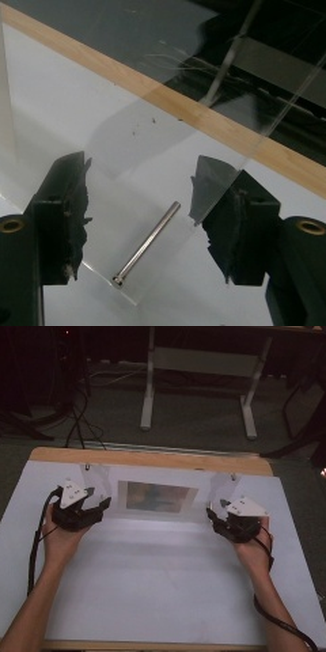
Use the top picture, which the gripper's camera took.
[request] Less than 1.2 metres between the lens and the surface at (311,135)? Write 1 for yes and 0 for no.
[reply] 0
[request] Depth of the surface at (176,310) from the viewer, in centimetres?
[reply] 17.6 centimetres
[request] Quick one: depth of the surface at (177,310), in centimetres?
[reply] 17.6 centimetres
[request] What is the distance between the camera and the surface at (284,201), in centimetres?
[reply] 28.3 centimetres
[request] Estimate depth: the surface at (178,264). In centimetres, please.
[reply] 19.9 centimetres
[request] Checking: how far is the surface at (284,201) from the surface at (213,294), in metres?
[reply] 0.127 metres
